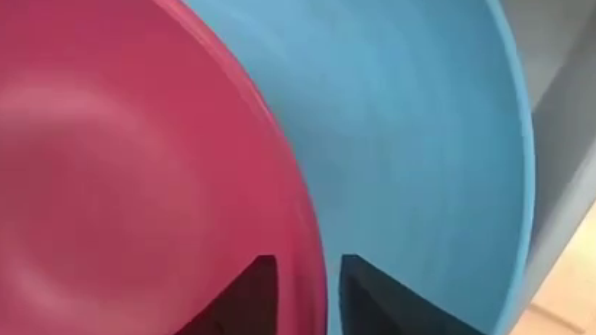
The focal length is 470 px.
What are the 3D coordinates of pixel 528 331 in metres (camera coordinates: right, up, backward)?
(0.089, -0.063, -0.184)

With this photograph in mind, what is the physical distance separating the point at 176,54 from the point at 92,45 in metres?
0.02

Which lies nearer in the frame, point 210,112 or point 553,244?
point 210,112

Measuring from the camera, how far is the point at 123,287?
0.416 feet

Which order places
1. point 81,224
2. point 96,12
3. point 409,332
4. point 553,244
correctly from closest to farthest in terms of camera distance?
point 409,332
point 96,12
point 81,224
point 553,244

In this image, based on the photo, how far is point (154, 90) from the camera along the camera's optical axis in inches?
4.36

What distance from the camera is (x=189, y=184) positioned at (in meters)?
0.12

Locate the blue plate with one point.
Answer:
[421,145]

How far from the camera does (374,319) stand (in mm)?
80

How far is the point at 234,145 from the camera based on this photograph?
0.11 meters

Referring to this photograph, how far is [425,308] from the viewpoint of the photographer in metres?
0.08

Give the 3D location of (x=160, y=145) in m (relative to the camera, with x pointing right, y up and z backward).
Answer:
(-0.035, 0.006, -0.118)

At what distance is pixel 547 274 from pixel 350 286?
0.353 feet

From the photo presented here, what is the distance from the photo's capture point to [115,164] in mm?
121

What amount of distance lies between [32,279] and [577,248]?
0.19 metres

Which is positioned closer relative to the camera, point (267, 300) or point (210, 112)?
point (267, 300)

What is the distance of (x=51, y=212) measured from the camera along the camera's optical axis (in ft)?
0.41
